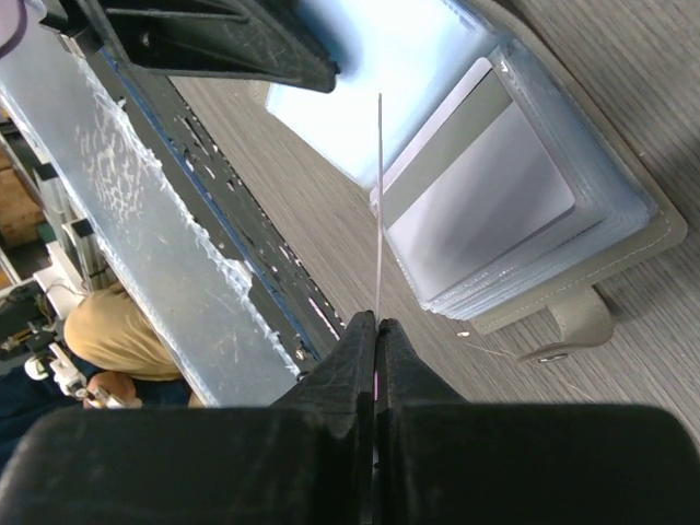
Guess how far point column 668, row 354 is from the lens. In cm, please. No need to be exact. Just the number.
15
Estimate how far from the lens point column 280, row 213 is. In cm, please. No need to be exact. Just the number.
31
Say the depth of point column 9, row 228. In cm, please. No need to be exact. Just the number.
347
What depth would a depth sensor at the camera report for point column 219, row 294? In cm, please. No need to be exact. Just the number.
47
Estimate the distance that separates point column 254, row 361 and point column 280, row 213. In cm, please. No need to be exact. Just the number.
23
